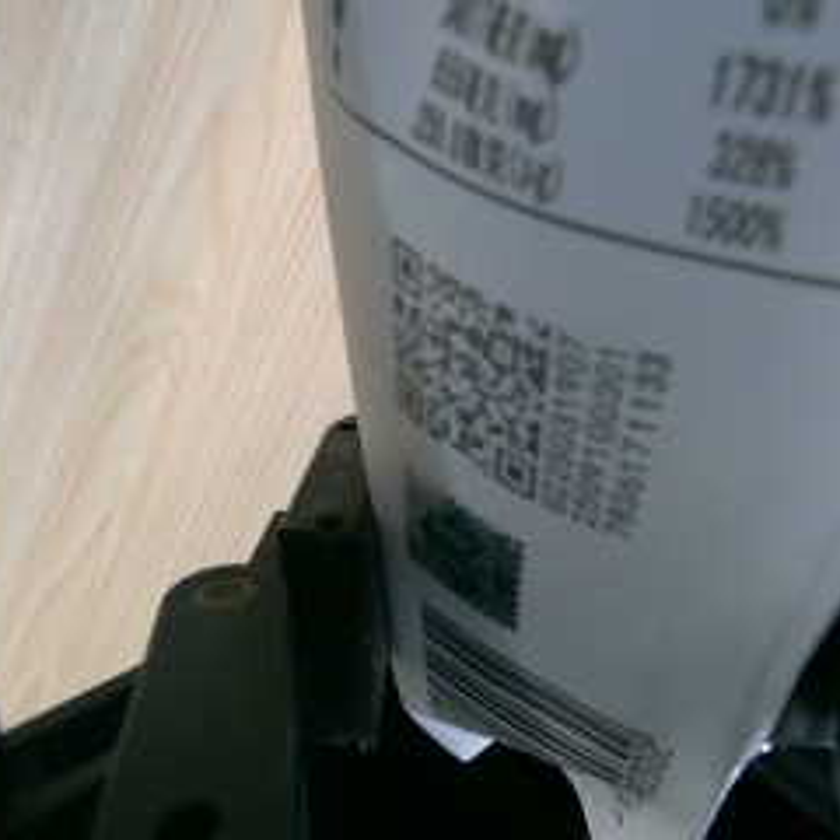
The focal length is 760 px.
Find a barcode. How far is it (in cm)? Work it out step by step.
Position in the image: (491, 698)
Opposite edges: (429, 658), (654, 792)
Size in the image = √((654 − 429)² + (792 − 658)²) = 262 px
Real size ≈ 3.0 cm
Depth = focal length × real size / size in the image = 760 × 3.0 / 262 = 8.7 cm
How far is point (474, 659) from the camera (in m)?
0.084
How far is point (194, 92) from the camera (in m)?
0.205
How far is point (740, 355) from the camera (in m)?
0.052
